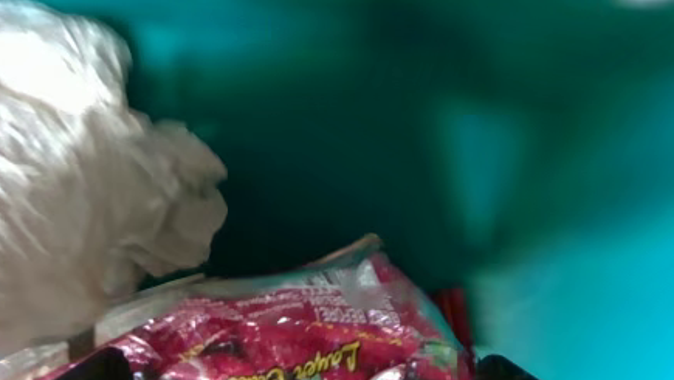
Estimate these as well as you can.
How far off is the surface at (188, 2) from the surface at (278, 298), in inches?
2.5 inches.

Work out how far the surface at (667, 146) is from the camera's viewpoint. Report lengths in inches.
3.8 inches.

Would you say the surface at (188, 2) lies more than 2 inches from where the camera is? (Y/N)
Y.

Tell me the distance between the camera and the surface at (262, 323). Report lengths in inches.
4.1 inches.

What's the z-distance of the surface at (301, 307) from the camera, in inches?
4.1 inches.

